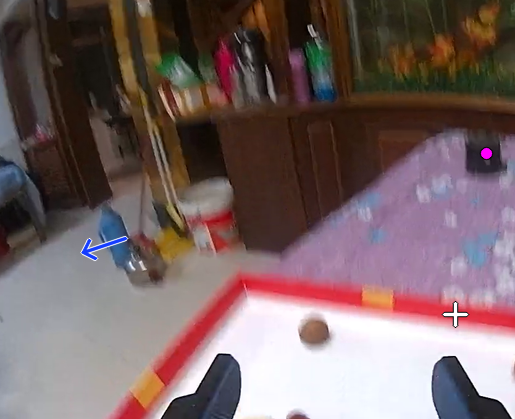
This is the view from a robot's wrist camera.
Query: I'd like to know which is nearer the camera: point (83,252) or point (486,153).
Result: point (486,153)
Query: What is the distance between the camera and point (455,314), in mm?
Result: 248
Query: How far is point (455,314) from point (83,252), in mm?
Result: 2813
